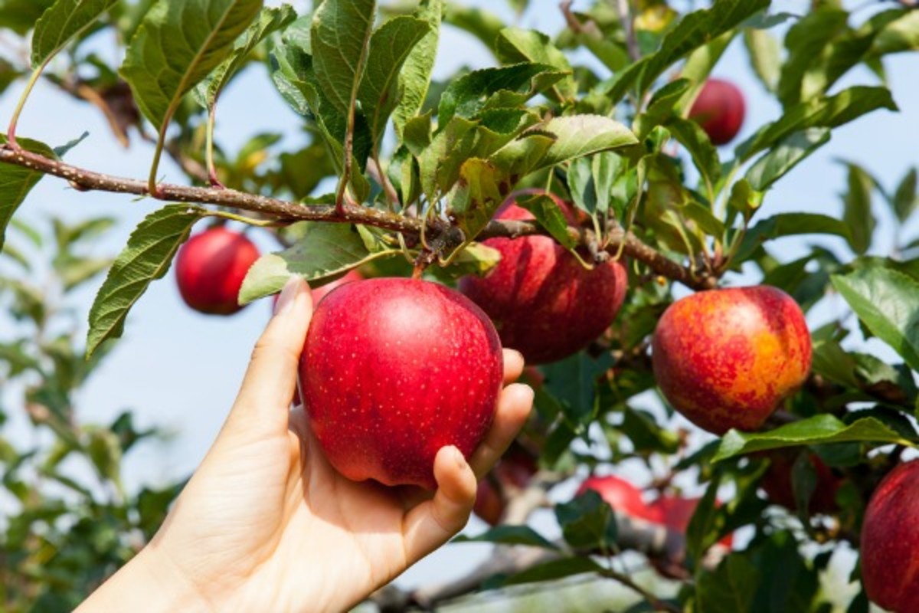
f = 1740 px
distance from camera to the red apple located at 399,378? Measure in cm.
That's 63.6 centimetres.
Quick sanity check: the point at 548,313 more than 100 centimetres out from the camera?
No
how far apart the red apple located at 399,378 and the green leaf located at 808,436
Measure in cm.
The distance is about 17.1 centimetres.
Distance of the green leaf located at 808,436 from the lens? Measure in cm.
Approximately 69.0 centimetres.
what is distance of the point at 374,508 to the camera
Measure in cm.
It's about 71.3 centimetres away.
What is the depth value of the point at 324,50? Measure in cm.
It's about 62.8 centimetres away.
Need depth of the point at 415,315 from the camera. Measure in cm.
About 64.1 centimetres.
